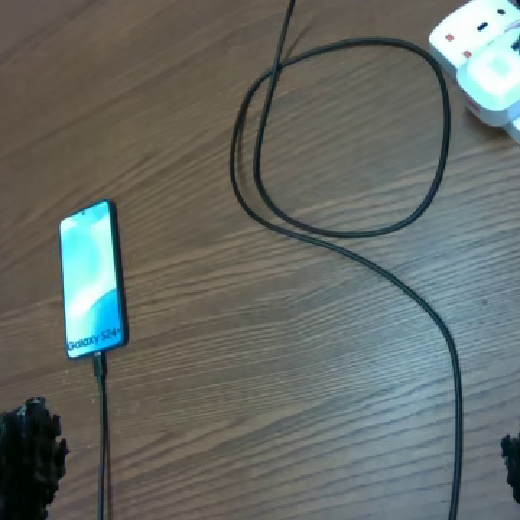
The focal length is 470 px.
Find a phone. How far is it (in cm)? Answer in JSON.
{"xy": [90, 252], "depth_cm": 49.5}
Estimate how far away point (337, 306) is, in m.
0.388
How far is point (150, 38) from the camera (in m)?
0.540
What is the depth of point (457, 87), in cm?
38.7
